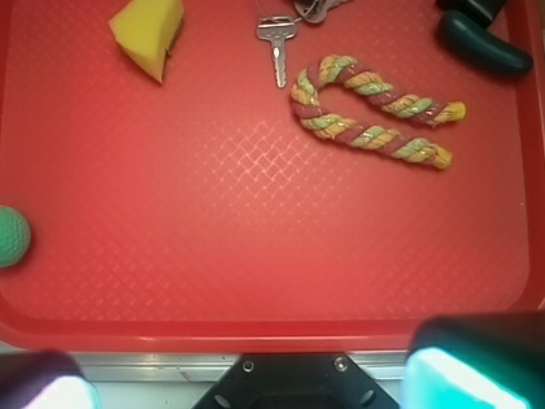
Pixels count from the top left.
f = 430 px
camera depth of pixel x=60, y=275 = 288 mm
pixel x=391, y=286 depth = 298 mm
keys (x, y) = x=299, y=3
